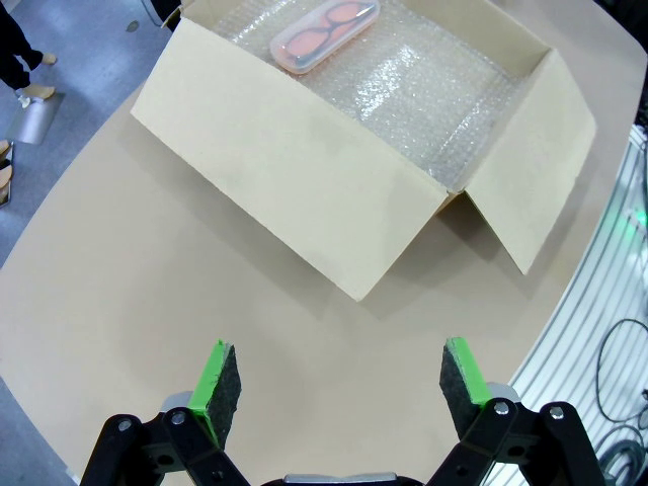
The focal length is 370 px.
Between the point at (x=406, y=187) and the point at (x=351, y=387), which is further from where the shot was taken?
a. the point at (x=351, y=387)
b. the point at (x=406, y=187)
a.
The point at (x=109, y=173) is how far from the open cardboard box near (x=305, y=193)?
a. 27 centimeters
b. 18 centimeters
a.
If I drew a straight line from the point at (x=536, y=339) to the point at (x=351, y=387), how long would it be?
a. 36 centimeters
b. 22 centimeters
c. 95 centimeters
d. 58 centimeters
b.
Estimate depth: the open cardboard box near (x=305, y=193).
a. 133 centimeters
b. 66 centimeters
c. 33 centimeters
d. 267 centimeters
c.
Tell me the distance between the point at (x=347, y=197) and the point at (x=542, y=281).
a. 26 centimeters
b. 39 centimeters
a.
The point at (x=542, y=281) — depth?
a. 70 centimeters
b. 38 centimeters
b.
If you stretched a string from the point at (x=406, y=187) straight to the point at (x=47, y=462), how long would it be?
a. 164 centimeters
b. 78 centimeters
a.
